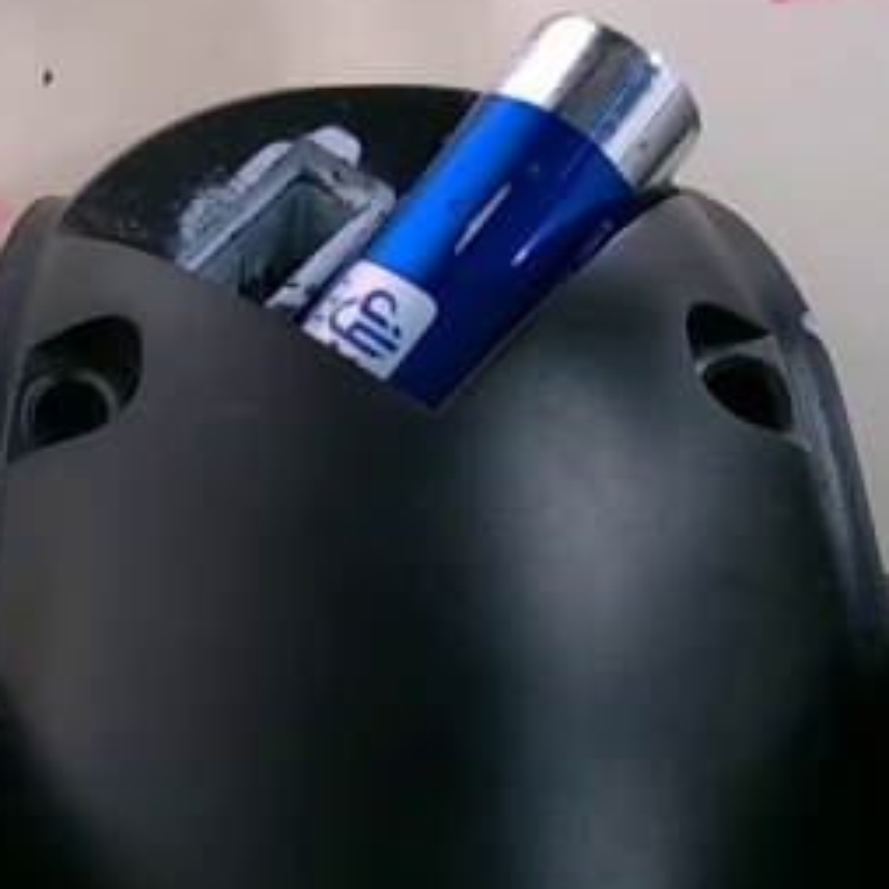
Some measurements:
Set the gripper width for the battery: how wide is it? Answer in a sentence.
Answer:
The estimated width of the battery is 1.2 cm.
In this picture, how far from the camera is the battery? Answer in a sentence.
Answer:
The picture puts the battery at a depth of 9.0 cm.
